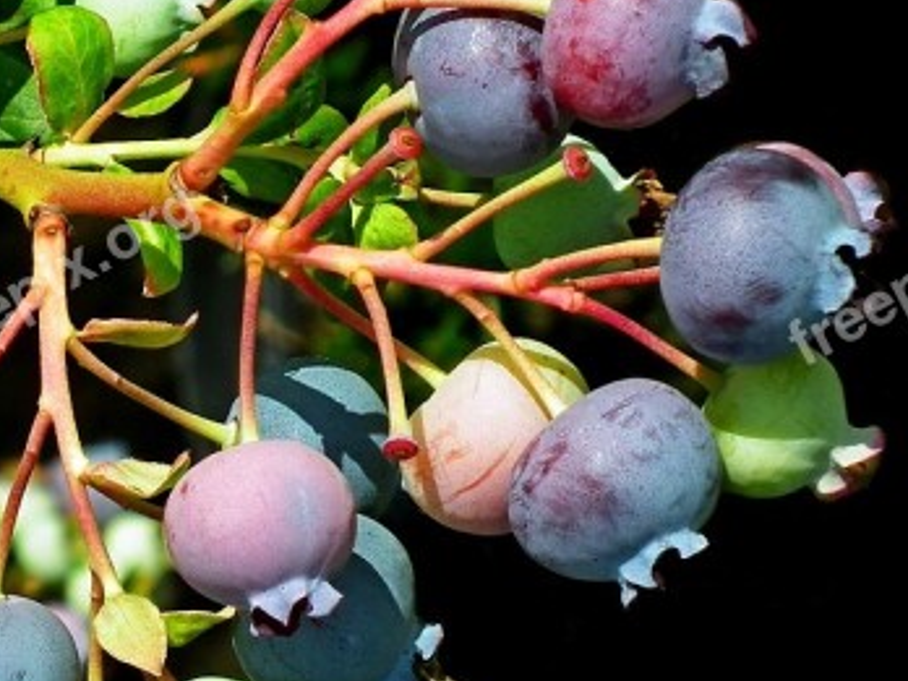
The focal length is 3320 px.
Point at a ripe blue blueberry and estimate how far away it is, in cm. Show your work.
Location: (763, 251)
Endpoints: (682, 335), (836, 173)
Apparent span = √((836 − 682)² + (335 − 173)²) = 224 px
True span ≈ 1.3 cm
Depth = focal length × true span / apparent span = 3320 × 1.3 / 224 = 19.3 cm
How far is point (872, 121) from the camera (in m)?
0.336
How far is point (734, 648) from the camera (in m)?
0.347
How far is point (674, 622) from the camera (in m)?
0.345
